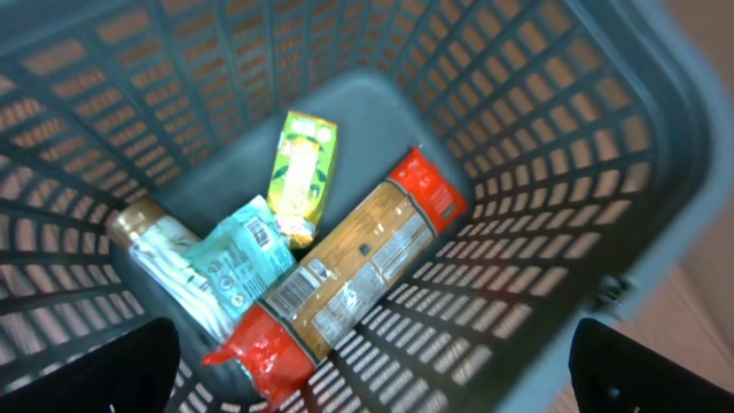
To reach the grey basket @ (554, 95), which way would the green tea packet @ (241, 257) need to slide across the image, right or left?
=> right
in this photo, which way does the grey basket @ (554, 95) have to slide to end up at the yellow-green packet @ (306, 143): right or left?
=> left
If the fingers spread to 0.1 m, is the yellow-green packet @ (306, 143) narrow enough for them?
=> yes
Is the width of the green tea packet @ (241, 257) larger than 0.03 m?
=> yes
